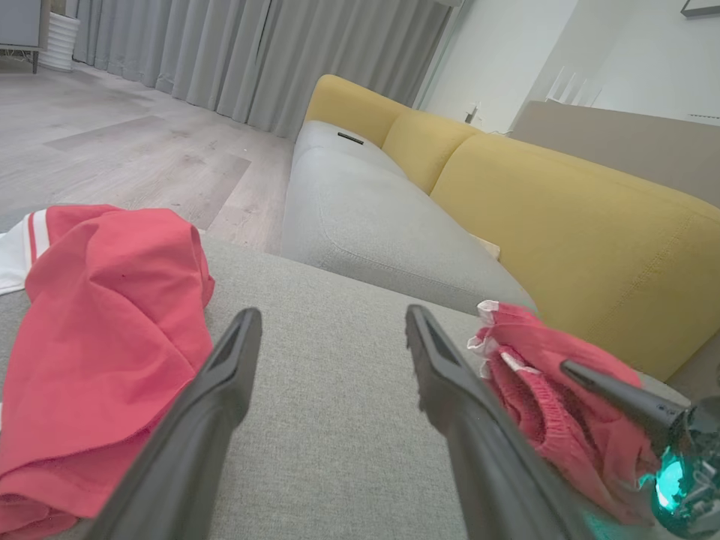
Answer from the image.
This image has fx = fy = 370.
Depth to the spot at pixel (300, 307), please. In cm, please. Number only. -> 36.1
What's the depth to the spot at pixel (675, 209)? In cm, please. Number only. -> 74.3
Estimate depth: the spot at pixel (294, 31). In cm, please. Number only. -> 320.7
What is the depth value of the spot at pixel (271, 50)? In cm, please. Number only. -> 323.7
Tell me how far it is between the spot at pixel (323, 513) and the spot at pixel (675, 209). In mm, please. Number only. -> 874
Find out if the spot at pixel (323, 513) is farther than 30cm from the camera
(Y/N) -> N
